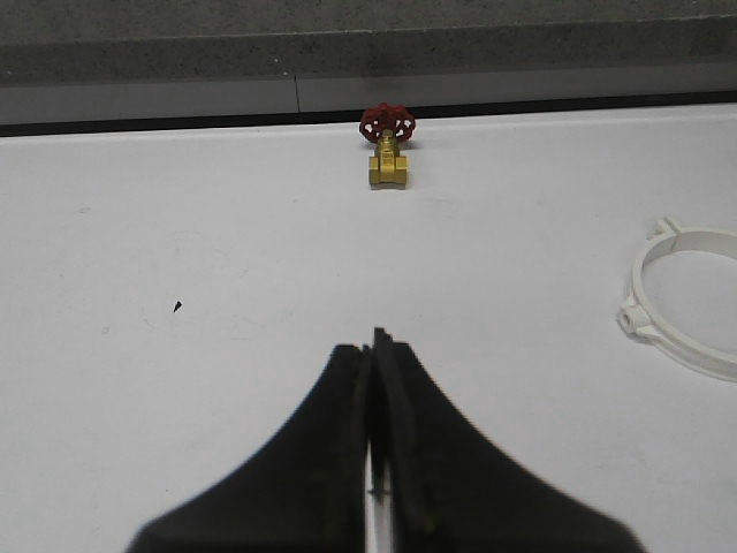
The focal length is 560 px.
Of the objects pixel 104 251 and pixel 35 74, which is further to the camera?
pixel 35 74

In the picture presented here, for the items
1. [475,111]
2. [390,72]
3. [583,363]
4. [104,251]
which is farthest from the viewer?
[475,111]

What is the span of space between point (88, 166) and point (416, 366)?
51.5 centimetres

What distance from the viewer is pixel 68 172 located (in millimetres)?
530

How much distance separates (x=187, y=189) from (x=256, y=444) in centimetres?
25.6

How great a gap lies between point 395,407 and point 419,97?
0.51 metres

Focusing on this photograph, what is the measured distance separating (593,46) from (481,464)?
1.734ft

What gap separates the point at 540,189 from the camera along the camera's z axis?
0.50 m

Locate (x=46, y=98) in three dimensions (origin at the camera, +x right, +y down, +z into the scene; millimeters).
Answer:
(-310, -146, 547)

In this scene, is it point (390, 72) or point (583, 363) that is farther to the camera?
point (390, 72)

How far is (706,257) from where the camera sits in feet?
1.44

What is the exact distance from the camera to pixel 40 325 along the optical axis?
1.350 feet

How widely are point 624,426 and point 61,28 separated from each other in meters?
0.56

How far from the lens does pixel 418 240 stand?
46.0 cm

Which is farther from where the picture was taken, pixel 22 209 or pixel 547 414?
pixel 22 209

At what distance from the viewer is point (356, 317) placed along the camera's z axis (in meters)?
0.41

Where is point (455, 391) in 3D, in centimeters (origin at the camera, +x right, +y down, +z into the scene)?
(5.6, 9.1, 36.6)

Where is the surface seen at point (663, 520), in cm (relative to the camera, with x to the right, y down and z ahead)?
(16.0, 14.6, 30.8)

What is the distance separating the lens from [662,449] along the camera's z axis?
1.100 feet

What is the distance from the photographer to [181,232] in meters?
0.47

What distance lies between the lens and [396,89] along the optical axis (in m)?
0.56

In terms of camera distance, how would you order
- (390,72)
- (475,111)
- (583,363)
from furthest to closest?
(475,111), (390,72), (583,363)

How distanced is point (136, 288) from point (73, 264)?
0.06m
